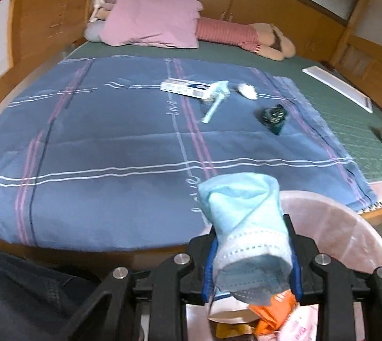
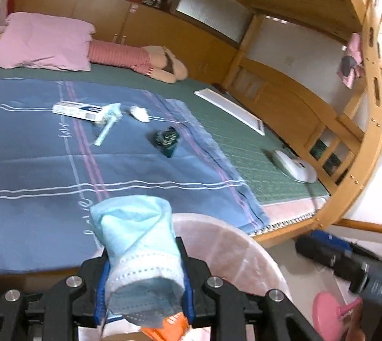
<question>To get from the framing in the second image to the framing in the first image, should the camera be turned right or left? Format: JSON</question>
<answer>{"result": "left"}</answer>
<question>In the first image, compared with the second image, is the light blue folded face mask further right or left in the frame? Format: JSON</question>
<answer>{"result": "right"}</answer>
